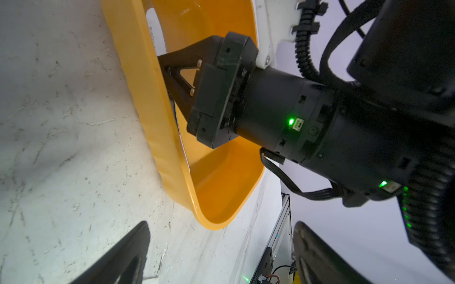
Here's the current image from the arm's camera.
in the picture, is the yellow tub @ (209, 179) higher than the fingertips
yes

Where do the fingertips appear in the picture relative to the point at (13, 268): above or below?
above

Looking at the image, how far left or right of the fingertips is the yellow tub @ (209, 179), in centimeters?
1.8 left

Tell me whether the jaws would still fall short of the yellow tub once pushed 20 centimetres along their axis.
no

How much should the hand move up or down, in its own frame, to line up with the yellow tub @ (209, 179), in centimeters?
5.9 down

